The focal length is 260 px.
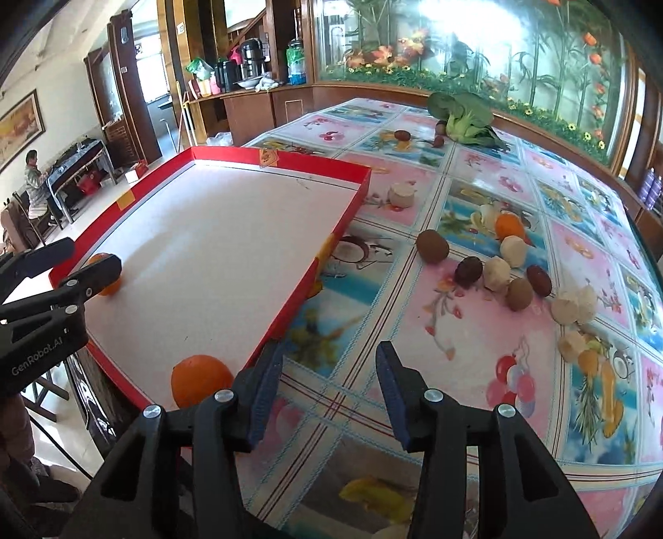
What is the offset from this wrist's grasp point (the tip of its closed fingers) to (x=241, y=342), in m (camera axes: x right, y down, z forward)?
(-0.053, 0.000, 0.014)

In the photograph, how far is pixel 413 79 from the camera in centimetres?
94.7

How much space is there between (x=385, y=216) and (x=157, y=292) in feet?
0.67

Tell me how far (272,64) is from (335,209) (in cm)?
156.4

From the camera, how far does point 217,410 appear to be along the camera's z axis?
0.07 meters

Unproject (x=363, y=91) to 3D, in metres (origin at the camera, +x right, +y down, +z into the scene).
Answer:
(0.180, -0.987, 1.059)

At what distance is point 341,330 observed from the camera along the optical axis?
152mm

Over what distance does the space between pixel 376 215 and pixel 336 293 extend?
0.314 ft

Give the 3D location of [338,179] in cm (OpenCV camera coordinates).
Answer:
(1.0, -10.4, 25.1)

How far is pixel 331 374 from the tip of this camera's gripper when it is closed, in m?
0.02

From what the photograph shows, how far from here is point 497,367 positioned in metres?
0.13

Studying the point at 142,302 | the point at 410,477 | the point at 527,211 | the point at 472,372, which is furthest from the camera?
the point at 527,211

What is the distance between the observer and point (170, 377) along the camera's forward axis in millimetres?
125

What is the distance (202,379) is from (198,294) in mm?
78

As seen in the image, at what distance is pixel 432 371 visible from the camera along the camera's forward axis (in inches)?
5.14

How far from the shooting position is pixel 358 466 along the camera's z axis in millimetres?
99

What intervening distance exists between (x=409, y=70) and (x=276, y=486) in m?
1.49

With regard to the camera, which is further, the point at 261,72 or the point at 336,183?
the point at 261,72

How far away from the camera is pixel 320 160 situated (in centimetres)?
24.4

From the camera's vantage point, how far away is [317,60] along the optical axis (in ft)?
3.44

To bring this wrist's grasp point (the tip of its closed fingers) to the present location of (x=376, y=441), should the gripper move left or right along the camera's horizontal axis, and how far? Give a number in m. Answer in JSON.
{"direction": "right", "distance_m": 0.023}

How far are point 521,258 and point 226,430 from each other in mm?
228

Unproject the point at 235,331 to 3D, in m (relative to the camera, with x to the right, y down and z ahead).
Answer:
(-0.057, 0.031, 0.147)

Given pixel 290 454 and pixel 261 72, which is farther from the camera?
pixel 261 72

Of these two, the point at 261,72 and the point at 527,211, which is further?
the point at 261,72

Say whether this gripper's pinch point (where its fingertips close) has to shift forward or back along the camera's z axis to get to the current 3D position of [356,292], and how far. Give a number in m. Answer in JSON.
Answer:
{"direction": "forward", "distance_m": 0.041}

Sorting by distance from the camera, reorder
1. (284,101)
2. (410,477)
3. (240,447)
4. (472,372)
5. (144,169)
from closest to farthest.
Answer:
(240,447)
(410,477)
(472,372)
(284,101)
(144,169)
